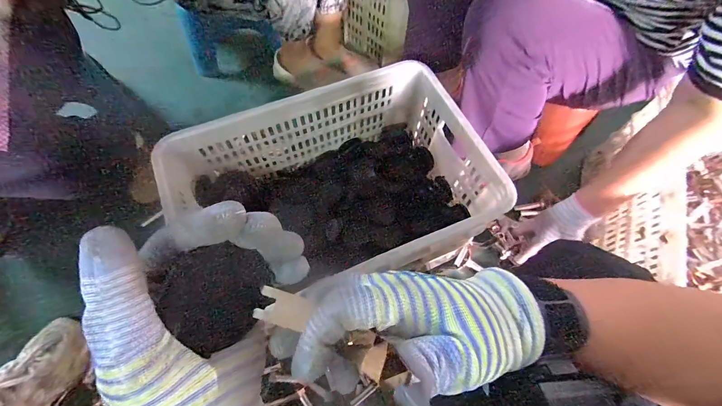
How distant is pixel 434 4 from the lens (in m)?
0.623

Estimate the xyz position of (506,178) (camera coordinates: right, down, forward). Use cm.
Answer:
(24.1, -4.0, 54.0)

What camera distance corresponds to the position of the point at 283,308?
0.658ft

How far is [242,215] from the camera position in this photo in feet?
0.563

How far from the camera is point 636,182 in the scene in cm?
68.0

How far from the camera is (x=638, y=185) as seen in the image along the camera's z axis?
679 mm

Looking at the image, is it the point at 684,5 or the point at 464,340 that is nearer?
the point at 464,340

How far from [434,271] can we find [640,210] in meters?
0.426

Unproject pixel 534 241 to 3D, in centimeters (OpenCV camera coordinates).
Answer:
(39.3, 8.8, 74.0)

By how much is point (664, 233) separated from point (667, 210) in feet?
0.167

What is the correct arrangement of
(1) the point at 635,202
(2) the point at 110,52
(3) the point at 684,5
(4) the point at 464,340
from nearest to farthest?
1. (4) the point at 464,340
2. (3) the point at 684,5
3. (1) the point at 635,202
4. (2) the point at 110,52

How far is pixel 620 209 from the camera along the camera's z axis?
2.315 feet

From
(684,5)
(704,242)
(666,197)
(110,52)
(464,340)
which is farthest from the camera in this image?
(110,52)

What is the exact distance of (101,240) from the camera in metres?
0.140

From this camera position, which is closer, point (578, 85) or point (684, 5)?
point (684, 5)

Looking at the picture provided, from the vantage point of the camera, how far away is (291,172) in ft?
2.509

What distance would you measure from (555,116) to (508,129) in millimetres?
267

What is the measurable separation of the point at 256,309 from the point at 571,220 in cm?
66.7

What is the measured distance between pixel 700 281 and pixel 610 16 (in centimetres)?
61.7

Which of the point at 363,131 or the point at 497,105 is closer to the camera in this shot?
the point at 497,105

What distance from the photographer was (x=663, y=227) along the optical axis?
575 millimetres

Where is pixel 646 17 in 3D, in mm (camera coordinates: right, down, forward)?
(479, -312, 547)

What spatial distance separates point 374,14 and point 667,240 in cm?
85.0
